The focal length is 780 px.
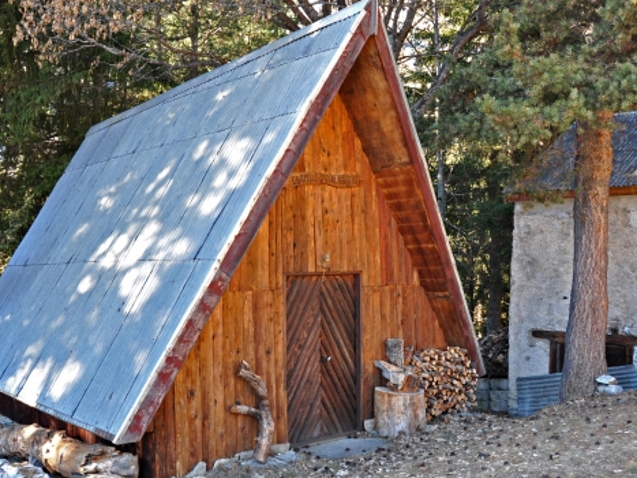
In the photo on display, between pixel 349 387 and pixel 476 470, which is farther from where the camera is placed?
pixel 349 387

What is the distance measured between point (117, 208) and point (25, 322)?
6.18ft

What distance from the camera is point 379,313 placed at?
9955 mm

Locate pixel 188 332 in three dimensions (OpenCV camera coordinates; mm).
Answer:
(-1158, 833, 6973)

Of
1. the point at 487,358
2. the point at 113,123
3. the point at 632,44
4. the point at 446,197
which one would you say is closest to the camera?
the point at 632,44

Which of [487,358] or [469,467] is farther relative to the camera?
[487,358]

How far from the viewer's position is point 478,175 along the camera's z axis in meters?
23.2

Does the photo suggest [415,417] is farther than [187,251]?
Yes

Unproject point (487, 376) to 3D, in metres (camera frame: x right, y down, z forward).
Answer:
(3.88, 3.15, 18.09)

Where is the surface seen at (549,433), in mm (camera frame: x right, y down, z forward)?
(2636, 2222, 9032)

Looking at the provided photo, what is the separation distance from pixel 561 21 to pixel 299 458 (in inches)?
289

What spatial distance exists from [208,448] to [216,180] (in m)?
2.76

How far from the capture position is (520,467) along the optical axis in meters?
7.41

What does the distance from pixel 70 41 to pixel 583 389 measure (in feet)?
35.2

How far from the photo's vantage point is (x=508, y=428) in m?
9.71

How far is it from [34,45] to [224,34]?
5796 mm

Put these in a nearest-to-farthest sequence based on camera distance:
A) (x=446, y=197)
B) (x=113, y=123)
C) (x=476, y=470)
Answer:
1. (x=476, y=470)
2. (x=113, y=123)
3. (x=446, y=197)

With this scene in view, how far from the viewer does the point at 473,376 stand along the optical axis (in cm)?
1071

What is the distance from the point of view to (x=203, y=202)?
8092 mm

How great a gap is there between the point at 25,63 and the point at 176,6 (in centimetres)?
334

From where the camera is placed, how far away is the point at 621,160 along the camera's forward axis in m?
15.1

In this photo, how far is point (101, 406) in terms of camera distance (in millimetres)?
7047

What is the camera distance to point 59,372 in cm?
819
